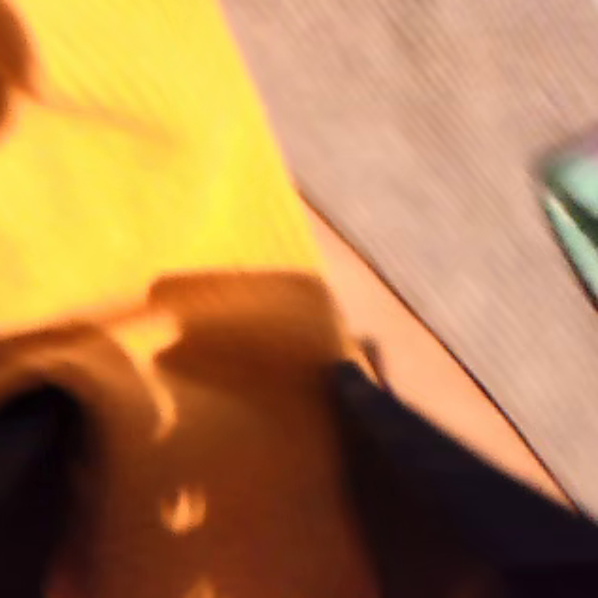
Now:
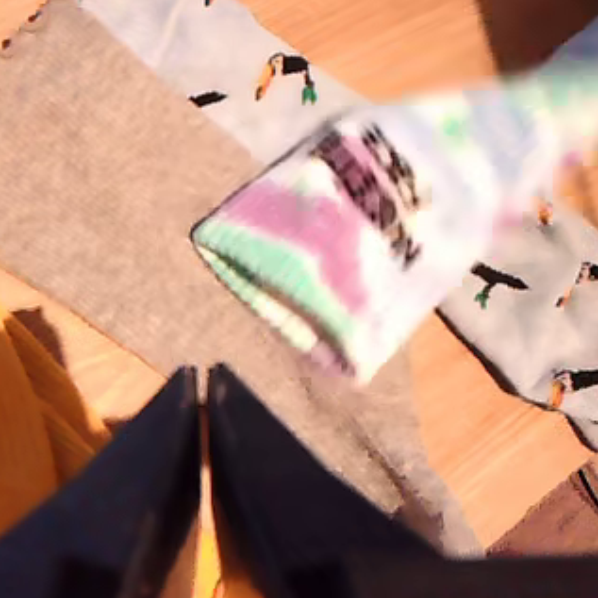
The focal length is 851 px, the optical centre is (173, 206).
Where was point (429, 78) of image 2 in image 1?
out of view
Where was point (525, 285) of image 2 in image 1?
out of view
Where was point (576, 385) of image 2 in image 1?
out of view
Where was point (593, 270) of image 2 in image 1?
out of view
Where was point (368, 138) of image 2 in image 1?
out of view
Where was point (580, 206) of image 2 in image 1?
out of view
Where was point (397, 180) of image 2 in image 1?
out of view
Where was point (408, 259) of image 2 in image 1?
out of view
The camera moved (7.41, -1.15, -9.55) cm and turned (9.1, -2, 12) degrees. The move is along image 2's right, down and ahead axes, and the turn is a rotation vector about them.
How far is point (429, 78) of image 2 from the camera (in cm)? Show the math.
Same point in image 1: out of view, so can't triangulate
Depth ≈ 34.3 cm
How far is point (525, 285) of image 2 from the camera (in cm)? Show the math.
Same point in image 1: out of view, so can't triangulate
Depth ≈ 30.8 cm
